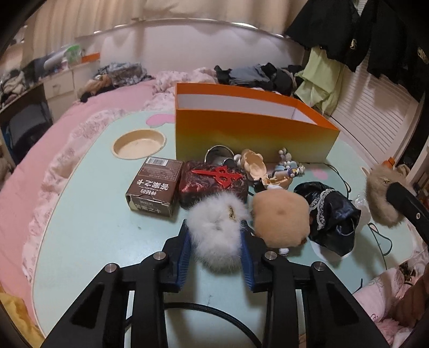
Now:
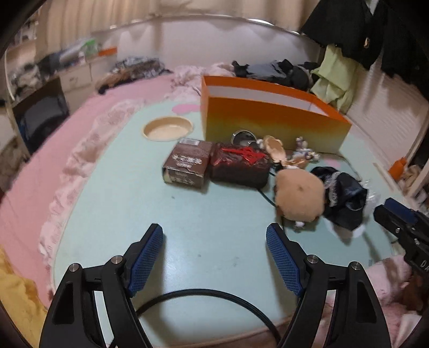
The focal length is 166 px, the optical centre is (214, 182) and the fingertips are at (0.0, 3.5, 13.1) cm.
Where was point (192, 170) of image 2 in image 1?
[156, 198]
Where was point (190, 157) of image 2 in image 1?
[155, 182]
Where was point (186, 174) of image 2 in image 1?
[150, 202]
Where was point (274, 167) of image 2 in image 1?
[254, 186]
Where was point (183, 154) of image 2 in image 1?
[149, 177]
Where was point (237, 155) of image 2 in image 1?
[208, 177]
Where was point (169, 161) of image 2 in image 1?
[132, 187]
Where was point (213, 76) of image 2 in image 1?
[189, 84]
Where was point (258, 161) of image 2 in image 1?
[232, 184]
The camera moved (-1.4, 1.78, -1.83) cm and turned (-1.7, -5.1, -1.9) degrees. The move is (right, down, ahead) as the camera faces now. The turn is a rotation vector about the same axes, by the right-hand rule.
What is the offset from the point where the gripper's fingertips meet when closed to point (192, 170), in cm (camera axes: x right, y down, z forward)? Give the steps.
Match in image 1: (156, 198)
Lens distortion: small
With the camera's turn undone = (156, 198) rotated by (1.7, 5.1, 1.9) degrees = (172, 191)
Parallax in y = 191 - 170 = 21 px
Pixels from centre = 191 - 182 = 9 px
Depth = (focal length * move down - pixels from centre * move ahead) / parallax = (166 * 1.78 - 9 * (-1.83)) / 21 = (295.48 - (-16.47)) / 21 = 311.95 / 21 = 14.9 cm
Right of the camera = (x - centre x) * depth / focal length = (192 - 214) * 14.9 / 166 = -2.0 cm
Down from the camera = (y - centre y) * depth / focal length = (170 - 182) * 14.9 / 166 = -1.1 cm
Offset = (right, down, depth) - fingertips = (-2.0, -1.1, 14.9) - (0.0, 3.5, 13.1) = (-2.0, -4.6, 1.8) cm
Would closing now pinch that exact spot? no
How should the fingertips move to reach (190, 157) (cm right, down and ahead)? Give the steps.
Match in image 1: (155, 182)
Lens distortion: small
With the camera's turn undone = (155, 182) rotated by (1.7, 5.1, 1.9) degrees = (171, 175)
Parallax in x = 171 - 190 = -19 px
Pixels from centre = 171 - 214 = -43 px
Depth = (focal length * move right - pixels from centre * move ahead) / parallax = (166 * (-1.4) - (-43) * (-1.83)) / (-19) = (-232.4 - 78.69) / (-19) = -311.09 / (-19) = 16.4 cm
Right of the camera = (x - centre x) * depth / focal length = (190 - 214) * 16.4 / 166 = -2.4 cm
Down from the camera = (y - centre y) * depth / focal length = (157 - 182) * 16.4 / 166 = -2.5 cm
Offset = (right, down, depth) - fingertips = (-2.4, -2.5, 16.4) - (0.0, 3.5, 13.1) = (-2.4, -6.0, 3.3) cm
Would closing now pinch that exact spot? no
